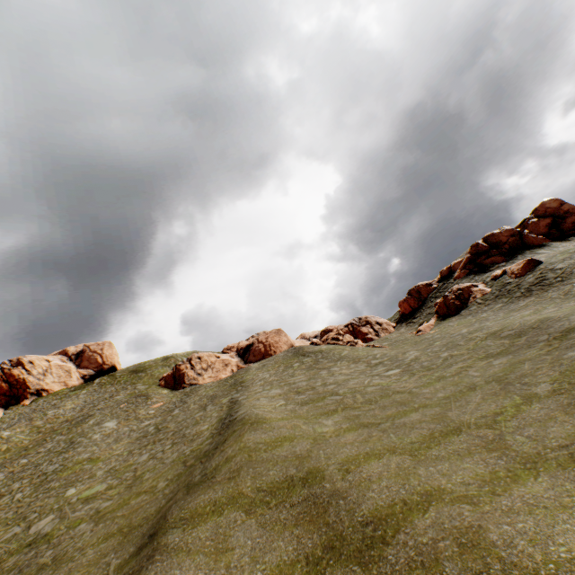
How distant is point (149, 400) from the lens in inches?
1666

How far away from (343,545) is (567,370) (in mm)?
11408

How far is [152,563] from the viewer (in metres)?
8.68

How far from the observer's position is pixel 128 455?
24.4 meters

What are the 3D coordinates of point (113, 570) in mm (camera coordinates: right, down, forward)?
(-6080, 9913, 10055)

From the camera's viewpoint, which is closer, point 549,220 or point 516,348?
point 516,348

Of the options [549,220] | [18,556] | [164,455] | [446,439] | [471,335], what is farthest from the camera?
[549,220]

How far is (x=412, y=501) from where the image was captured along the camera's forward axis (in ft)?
25.7

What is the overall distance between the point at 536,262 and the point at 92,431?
51417 mm

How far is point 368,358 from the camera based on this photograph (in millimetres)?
29125

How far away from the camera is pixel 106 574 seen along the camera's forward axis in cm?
1008

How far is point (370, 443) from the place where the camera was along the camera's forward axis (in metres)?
11.9

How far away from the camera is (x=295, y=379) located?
28.0 metres

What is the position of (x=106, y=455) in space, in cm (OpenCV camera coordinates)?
(-1627, 1514, 2584)

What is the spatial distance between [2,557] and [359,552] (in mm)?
20337

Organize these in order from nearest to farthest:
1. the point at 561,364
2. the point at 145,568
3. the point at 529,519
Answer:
the point at 529,519
the point at 145,568
the point at 561,364

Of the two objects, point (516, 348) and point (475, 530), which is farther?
point (516, 348)

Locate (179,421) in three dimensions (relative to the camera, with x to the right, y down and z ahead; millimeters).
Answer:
(-10861, 13475, 28844)

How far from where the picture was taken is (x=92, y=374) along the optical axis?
66875 mm

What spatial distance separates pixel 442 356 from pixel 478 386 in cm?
801

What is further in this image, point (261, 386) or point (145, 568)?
point (261, 386)

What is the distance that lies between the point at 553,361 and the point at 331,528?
485 inches

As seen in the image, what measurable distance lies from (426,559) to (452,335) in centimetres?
2401
